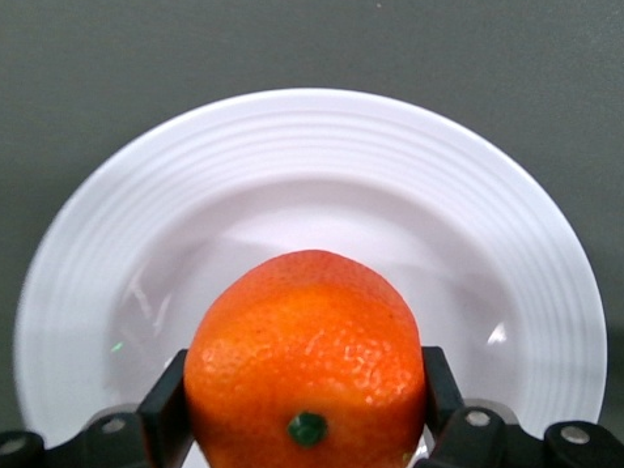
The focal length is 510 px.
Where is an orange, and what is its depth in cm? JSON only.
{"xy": [304, 383], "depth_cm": 11.5}
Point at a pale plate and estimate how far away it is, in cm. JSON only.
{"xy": [315, 170], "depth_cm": 18.6}
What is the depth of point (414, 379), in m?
0.125
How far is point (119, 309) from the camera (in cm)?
19.5
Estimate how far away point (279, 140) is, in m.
0.179
